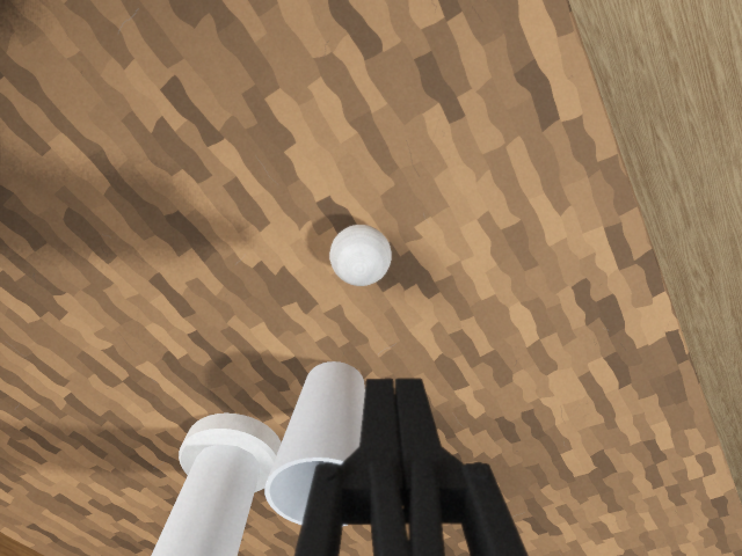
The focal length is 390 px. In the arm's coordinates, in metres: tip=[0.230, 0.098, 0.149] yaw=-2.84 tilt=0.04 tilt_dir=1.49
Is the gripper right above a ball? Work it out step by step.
Ball: pixel (361, 255)
Spot straight below the gripper: (385, 266)
Error right in the picture ≈ -0.014 m
Error up in the picture ≈ 0.011 m
Picture right, in the arm's axes = (cos(yaw), sin(yaw)) = (cos(-2.84), sin(-2.84)) = (-0.955, -0.297)
Picture up, in the arm's axes = (-sin(yaw), cos(yaw)) = (0.297, -0.955)
Move = error right · picture right + error up · picture up = -0.014 · (-0.955, -0.297) + 0.011 · (0.297, -0.955) = (0.017, -0.006) m
New position = tip + move = (0.230, 0.098) + (0.017, -0.006) = (0.247, 0.092) m
Distance to move = √(0.017² + (-0.006)²) = 0.018 m
Lined up (within 0.02 m)? 0.018 < 0.02, so yes
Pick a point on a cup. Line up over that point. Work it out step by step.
Cup: pixel (317, 434)
Spot straight below the gripper: (385, 266)
Error right in the picture ≈ -0.042 m
Error up in the picture ≈ -0.094 m
Picture right, in the arm's axes = (cos(yaw), sin(yaw)) = (cos(-2.84), sin(-2.84)) = (-0.955, -0.297)
Picture up, in the arm's axes = (-sin(yaw), cos(yaw)) = (0.297, -0.955)
Move = error right · picture right + error up · picture up = -0.042 · (-0.955, -0.297) + (-0.094) · (0.297, -0.955) = (0.012, 0.102) m
New position = tip + move = (0.230, 0.098) + (0.012, 0.102) = (0.242, 0.200) m
Distance to move = √(0.012² + 0.102²) = 0.103 m
Already lined up (within 0.02 m)? 0.103 ≥ 0.02, so no
